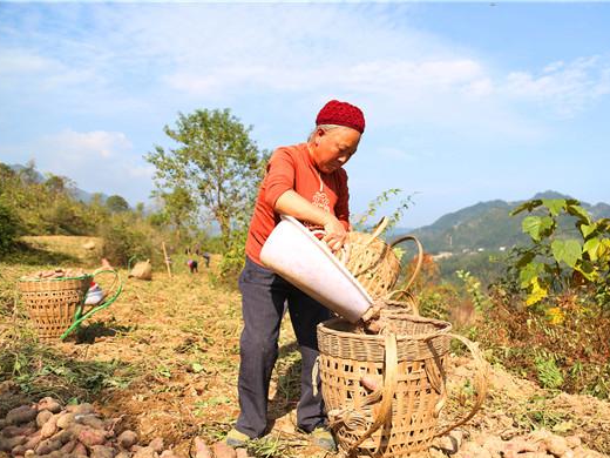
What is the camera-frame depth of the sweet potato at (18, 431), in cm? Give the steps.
Opposite edges: (1, 432), (36, 428)
Real size across the view ≈ 13.8 cm
Size in pixels = √((36 − 1)² + (432 − 428)²) = 35 px
Focal length ≈ 500 px
Depth = focal length × real size / size in pixels = 500 × 13.8 / 35 = 197.1 cm
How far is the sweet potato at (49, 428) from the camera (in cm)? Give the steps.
Opposite edges: (58, 417), (40, 435)
Real size across the view ≈ 10.3 cm
Size in pixels = √((58 − 40)² + (435 − 417)²) = 25 px
Depth = focal length × real size / size in pixels = 500 × 10.3 / 25 = 206.0 cm
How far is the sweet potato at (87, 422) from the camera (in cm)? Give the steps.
Opposite edges: (74, 417), (103, 425)
Real size across the view ≈ 12.6 cm
Size in pixels = √((103 − 74)² + (425 − 417)²) = 30 px
Depth = focal length × real size / size in pixels = 500 × 12.6 / 30 = 210.0 cm
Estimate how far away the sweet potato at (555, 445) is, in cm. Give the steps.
Opposite edges: (545, 445), (568, 445)
Real size across the view ≈ 10.1 cm
Size in pixels = 568 − 545 = 23 px
Depth = focal length × real size / size in pixels = 500 × 10.1 / 23 = 219.6 cm
